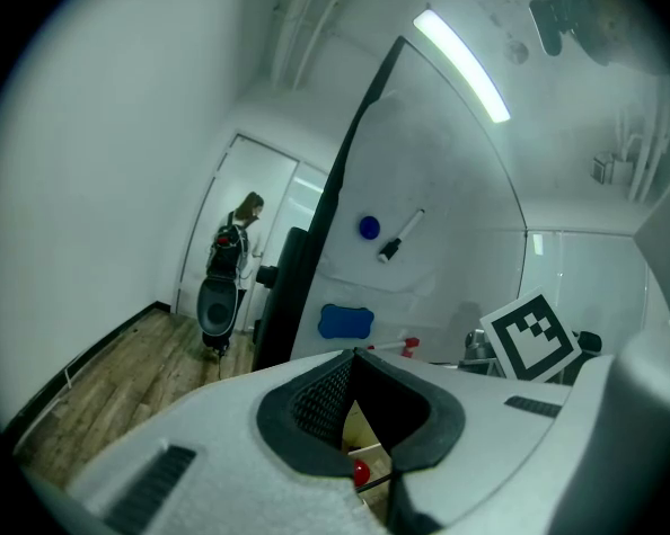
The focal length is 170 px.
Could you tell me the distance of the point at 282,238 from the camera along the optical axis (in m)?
2.264

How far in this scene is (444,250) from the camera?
0.281 meters

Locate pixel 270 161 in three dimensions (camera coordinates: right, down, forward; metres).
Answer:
(-0.880, -1.407, 2.004)

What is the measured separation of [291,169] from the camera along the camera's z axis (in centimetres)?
211.8

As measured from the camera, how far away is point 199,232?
182.6cm

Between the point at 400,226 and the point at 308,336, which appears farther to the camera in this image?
the point at 400,226

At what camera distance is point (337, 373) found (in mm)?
85

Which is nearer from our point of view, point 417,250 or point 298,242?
point 298,242

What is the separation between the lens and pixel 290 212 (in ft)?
7.343

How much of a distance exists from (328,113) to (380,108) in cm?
287.5

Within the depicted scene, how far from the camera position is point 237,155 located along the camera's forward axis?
184.4 centimetres

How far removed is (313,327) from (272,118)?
2.839 m

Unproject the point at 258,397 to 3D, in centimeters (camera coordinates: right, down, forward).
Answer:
(-3.2, 5.4, 5.9)

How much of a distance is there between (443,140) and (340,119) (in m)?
2.840

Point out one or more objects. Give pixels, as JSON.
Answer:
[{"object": "person", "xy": [248, 207]}]

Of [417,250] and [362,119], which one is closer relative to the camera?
[362,119]

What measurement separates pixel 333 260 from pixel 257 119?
9.123ft

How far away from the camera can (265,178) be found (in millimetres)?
2032
